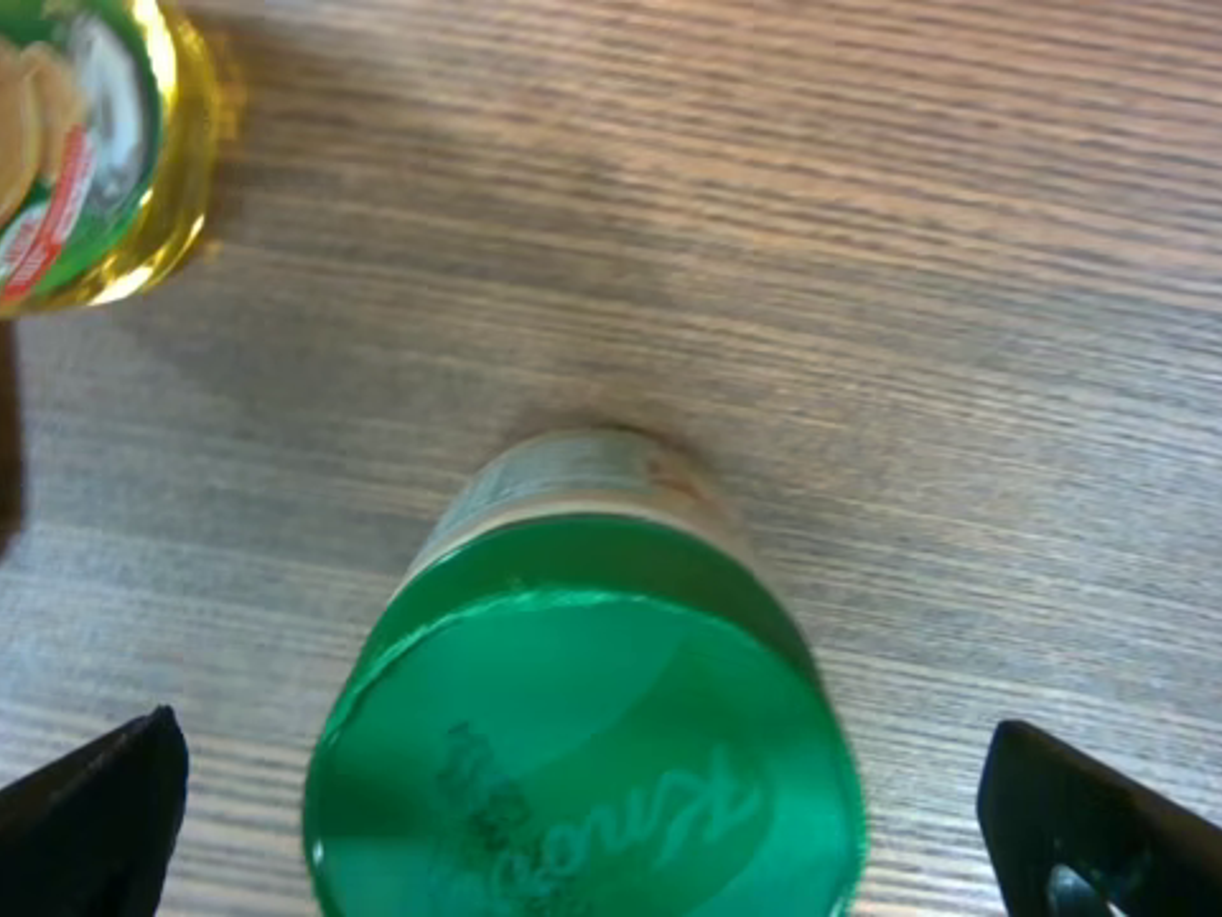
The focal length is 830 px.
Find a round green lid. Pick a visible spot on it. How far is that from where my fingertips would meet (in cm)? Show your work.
Where the fingertips would meet: pixel (580, 759), depth ≈ 9.5 cm
Round green lid: pixel (581, 760), depth ≈ 8.9 cm
Ahead = object depth - fingertip depth = 8.9 - 9.5 = -0.6 cm
Right of the fingertips ≈ 0.0 cm
Down from the fingertips ≈ -0.2 cm
Distance = √(ahead² + right² + down²) = √((-0.6)² + 0.0² + (-0.2)²) = 0.6 cm
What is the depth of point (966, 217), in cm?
15.7
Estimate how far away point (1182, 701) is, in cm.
17.9
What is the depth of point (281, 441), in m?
0.172
